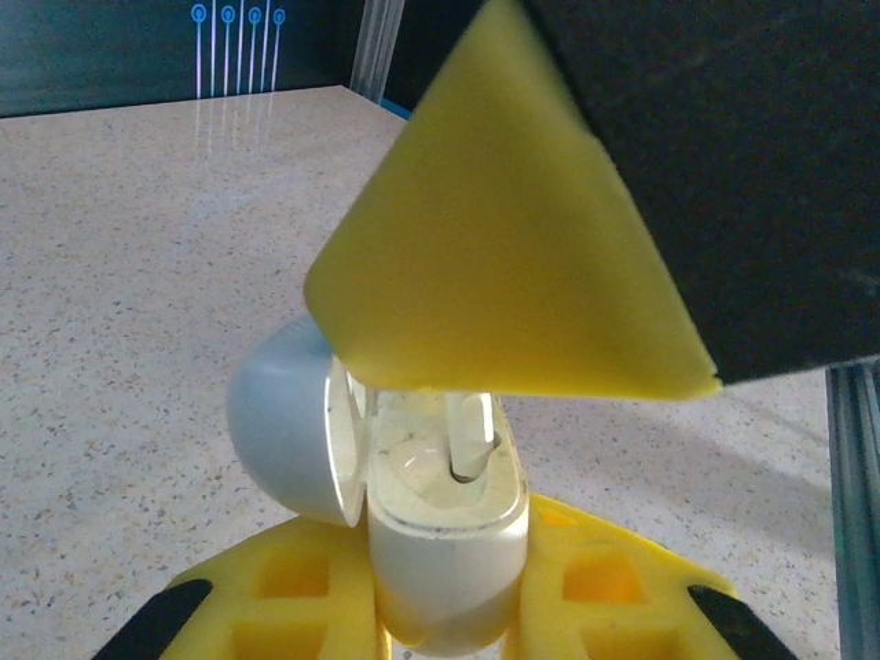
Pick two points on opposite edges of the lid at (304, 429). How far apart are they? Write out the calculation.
True span ≈ 2.3 cm
Edges: (250, 355), (360, 506)
Span in pixels = sqrt((360 - 250)^2 + (506 - 355)^2) = 187 px
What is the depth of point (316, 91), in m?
0.721
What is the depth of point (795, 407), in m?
0.466
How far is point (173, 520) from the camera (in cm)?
23.9
